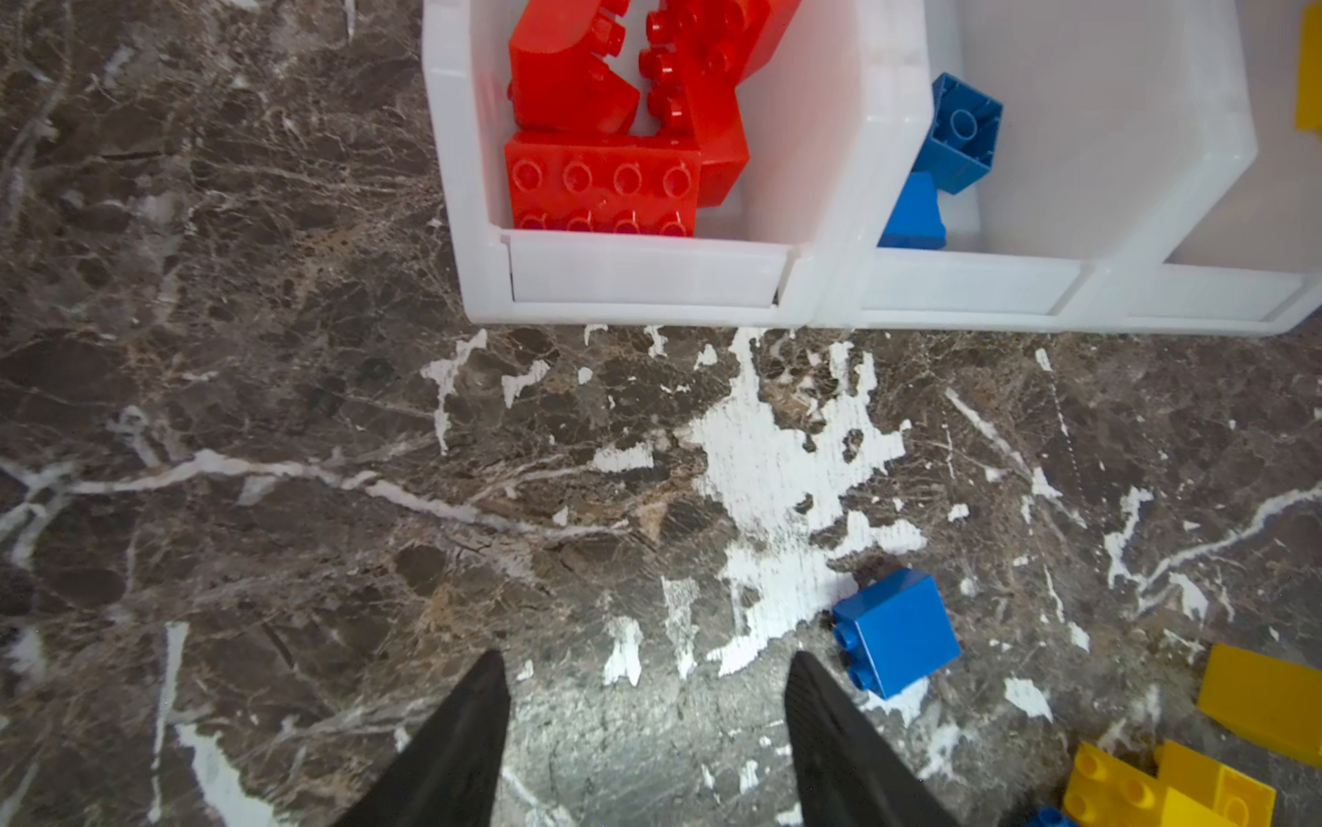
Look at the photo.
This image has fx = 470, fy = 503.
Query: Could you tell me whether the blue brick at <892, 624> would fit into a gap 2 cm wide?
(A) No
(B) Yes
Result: (A) No
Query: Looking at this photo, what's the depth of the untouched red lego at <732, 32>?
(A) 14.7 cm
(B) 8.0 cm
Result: (A) 14.7 cm
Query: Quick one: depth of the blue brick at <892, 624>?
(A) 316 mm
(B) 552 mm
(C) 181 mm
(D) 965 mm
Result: (C) 181 mm
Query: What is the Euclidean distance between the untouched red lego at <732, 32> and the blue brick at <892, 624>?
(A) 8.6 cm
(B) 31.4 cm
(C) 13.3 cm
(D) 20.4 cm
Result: (D) 20.4 cm
